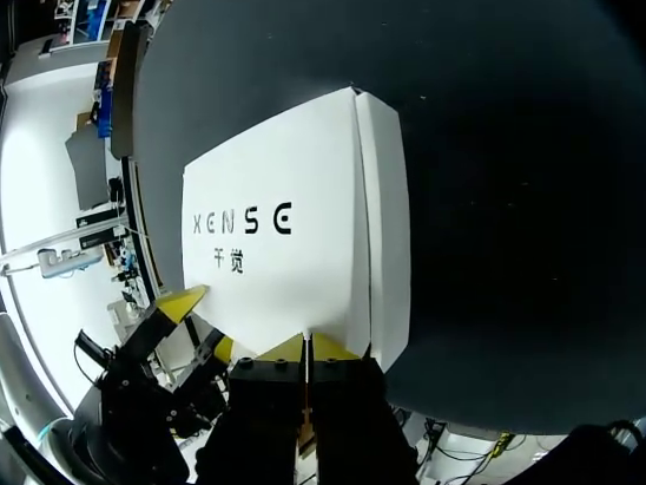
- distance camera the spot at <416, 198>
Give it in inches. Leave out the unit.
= 4.8
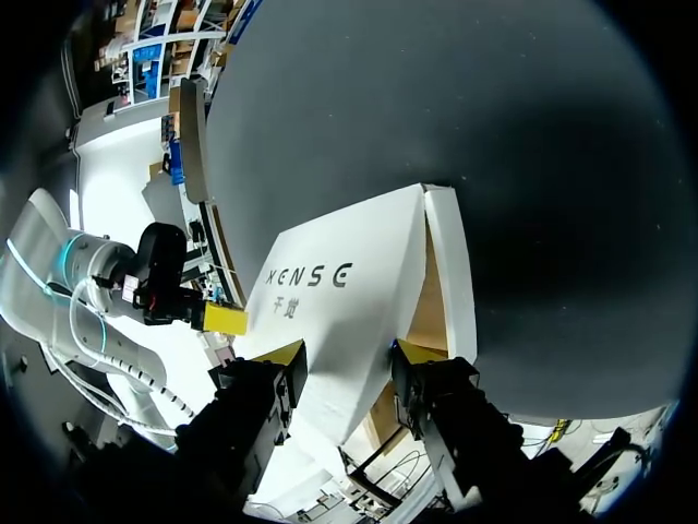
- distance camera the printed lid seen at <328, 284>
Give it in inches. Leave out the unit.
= 6.0
